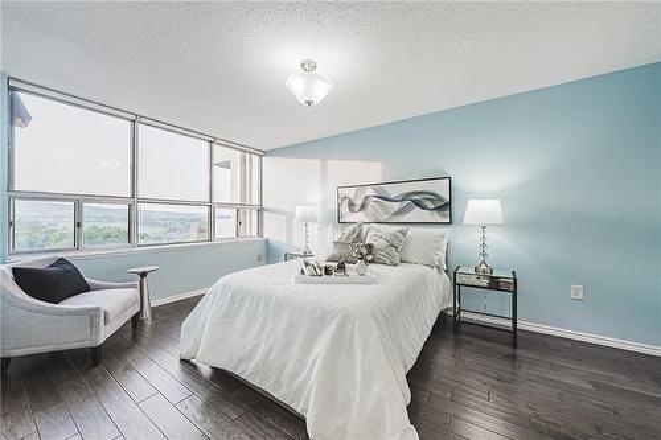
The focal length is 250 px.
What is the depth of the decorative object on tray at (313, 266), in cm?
202.8
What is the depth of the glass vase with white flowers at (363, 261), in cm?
244.4
